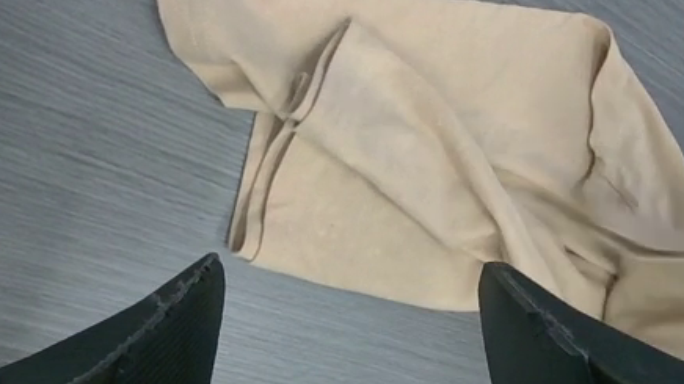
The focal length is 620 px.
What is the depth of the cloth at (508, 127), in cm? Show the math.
True size ≈ 19.9 cm
Endpoints: (467, 309), (536, 9)
Apparent size = √((536 − 467)² + (309 − 9)²) = 308 px
Distance = focal length × true size / apparent size = 620 × 19.9 / 308 = 40.1 cm
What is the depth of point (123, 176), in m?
0.304
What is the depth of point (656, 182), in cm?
45.9
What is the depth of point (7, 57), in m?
0.278
